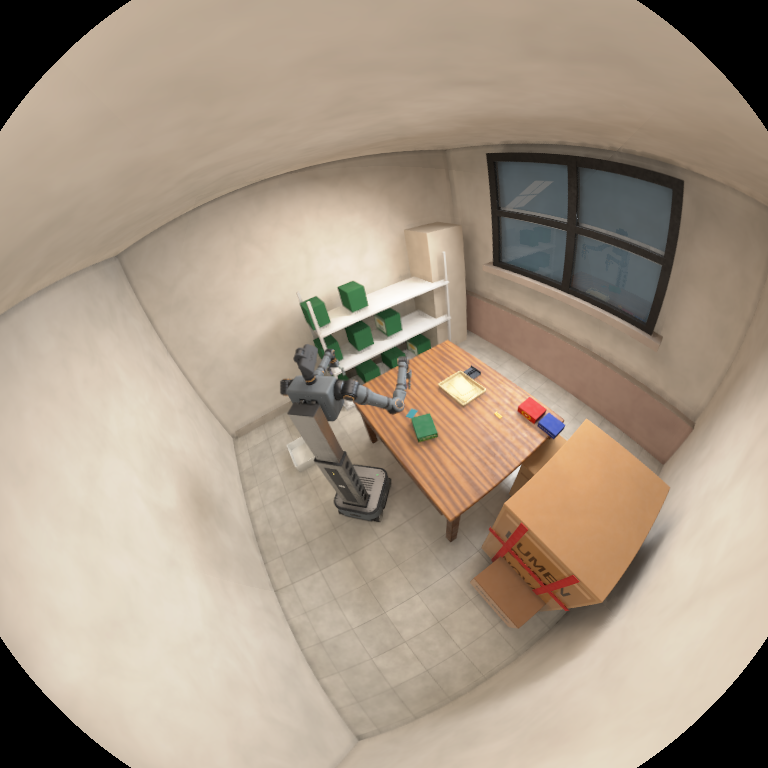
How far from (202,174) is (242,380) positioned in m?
2.509

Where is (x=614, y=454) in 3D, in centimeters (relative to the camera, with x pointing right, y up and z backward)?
(139.5, -42.7, -123.2)

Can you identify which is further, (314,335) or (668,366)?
(314,335)

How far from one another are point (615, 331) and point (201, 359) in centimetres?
440.7

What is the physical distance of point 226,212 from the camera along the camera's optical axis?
1.992 m

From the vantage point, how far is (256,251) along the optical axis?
2371 mm

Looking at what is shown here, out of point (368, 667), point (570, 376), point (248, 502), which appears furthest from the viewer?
point (570, 376)

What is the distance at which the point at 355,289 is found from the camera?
2.700m

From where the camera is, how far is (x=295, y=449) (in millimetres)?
3022

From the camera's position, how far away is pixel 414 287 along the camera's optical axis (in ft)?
10.155

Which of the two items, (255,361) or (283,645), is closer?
(283,645)

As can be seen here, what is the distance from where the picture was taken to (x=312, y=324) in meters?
2.662

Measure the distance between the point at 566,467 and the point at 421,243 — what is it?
2.685m

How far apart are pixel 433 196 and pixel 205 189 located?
275.4cm

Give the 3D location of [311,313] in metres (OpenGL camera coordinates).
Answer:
(-0.679, 0.660, -2.480)

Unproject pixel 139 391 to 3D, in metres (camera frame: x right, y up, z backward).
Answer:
(-1.834, -0.056, -1.509)

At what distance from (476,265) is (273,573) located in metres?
4.334

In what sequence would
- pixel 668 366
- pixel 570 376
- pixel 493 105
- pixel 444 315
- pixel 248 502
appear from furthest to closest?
pixel 444 315 → pixel 570 376 → pixel 248 502 → pixel 668 366 → pixel 493 105

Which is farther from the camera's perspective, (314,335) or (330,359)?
(314,335)

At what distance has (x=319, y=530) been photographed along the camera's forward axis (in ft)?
7.435

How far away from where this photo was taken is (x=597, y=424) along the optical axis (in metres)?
2.441

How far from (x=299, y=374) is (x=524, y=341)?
2.905 m

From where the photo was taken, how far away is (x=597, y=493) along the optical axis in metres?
1.111
